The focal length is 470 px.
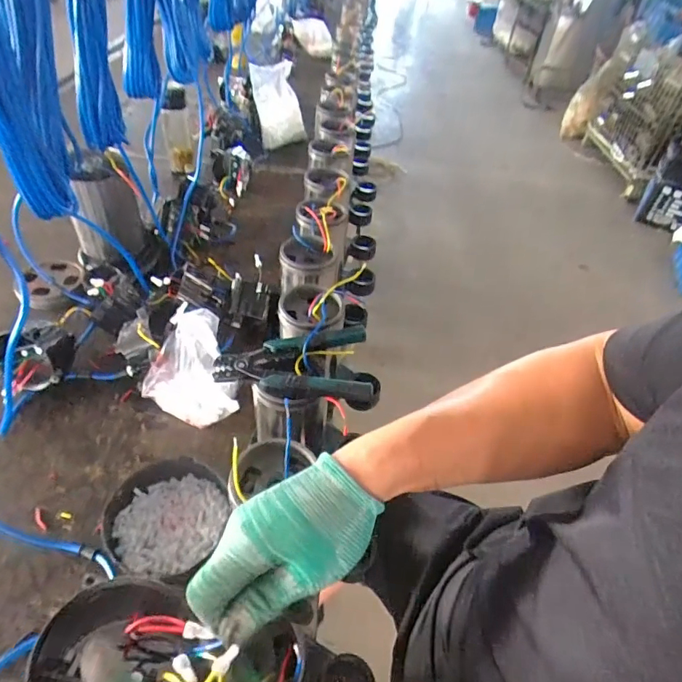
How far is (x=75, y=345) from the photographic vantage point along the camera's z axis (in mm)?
738

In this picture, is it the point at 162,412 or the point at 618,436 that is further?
the point at 162,412

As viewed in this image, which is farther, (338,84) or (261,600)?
(338,84)

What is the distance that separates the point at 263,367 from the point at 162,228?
21.57 inches

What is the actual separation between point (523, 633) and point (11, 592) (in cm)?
54.3

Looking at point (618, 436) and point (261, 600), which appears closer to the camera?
point (261, 600)

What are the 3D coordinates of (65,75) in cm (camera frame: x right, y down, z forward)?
(-40.2, -38.8, 68.1)

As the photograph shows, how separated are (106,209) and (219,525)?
0.573 m

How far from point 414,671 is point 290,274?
501 millimetres

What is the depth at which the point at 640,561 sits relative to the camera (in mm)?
216

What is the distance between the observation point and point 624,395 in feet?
1.102

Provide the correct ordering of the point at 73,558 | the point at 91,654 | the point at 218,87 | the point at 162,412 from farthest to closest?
1. the point at 218,87
2. the point at 162,412
3. the point at 73,558
4. the point at 91,654

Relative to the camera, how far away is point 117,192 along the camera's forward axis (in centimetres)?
80.7

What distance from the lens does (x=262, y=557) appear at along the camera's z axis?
0.953 ft

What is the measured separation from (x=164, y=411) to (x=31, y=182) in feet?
1.140

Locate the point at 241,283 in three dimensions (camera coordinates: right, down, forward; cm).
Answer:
(-16.4, -9.6, 77.2)

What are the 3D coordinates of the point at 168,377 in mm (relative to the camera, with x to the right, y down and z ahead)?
(-259, 55, 701)

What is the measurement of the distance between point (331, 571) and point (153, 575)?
13.16 inches

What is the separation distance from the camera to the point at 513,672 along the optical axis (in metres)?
0.283

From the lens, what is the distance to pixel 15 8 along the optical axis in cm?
46.1

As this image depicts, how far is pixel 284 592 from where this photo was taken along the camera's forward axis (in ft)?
0.966

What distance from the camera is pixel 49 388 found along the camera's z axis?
2.292 feet

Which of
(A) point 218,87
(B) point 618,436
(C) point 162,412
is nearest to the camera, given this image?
(B) point 618,436
